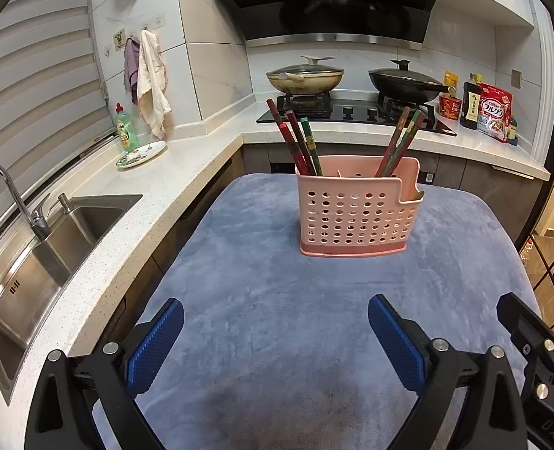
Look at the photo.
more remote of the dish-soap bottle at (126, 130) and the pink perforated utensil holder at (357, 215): the dish-soap bottle
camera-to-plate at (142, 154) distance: 70.6 cm
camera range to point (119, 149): 82.1 cm
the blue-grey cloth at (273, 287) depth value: 33.1 cm
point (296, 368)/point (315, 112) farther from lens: point (315, 112)
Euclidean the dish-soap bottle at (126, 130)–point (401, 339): 104.1 cm
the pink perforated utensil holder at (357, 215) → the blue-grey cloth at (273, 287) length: 15.7 cm
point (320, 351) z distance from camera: 25.2 cm
